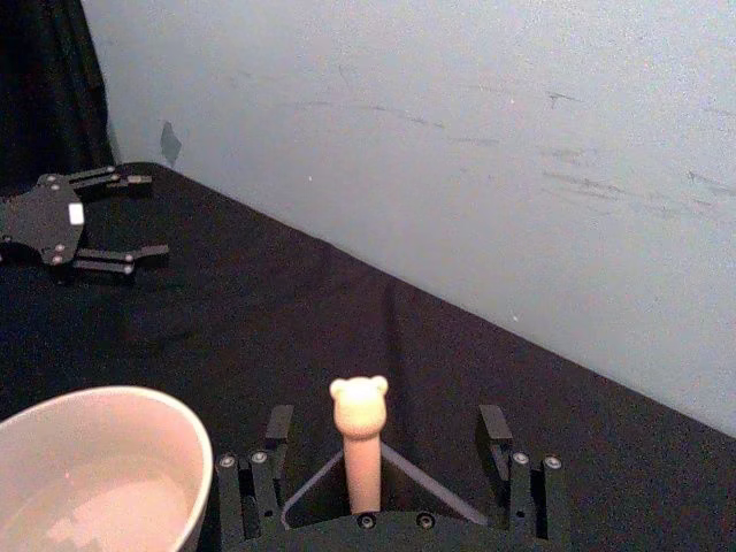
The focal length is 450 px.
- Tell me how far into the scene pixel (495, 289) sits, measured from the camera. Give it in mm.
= 451
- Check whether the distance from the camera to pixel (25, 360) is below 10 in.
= No
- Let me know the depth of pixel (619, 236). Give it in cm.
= 35.7
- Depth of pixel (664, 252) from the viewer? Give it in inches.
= 13.4
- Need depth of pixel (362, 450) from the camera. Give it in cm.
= 16.3
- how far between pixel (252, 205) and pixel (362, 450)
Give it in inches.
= 21.8
